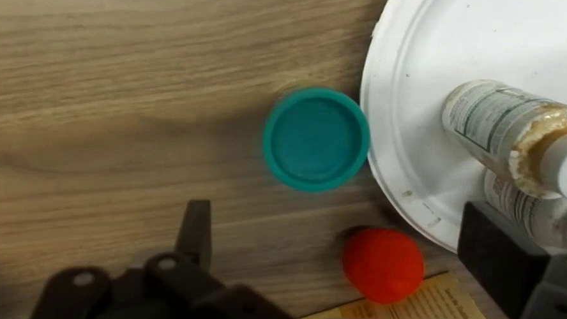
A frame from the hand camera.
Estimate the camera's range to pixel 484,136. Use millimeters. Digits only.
230

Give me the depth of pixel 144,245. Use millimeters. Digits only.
293

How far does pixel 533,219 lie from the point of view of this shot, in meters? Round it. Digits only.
0.25

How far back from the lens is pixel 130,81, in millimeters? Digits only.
257

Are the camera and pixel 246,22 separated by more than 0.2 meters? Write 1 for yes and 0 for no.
1

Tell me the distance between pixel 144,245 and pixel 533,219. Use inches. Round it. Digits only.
9

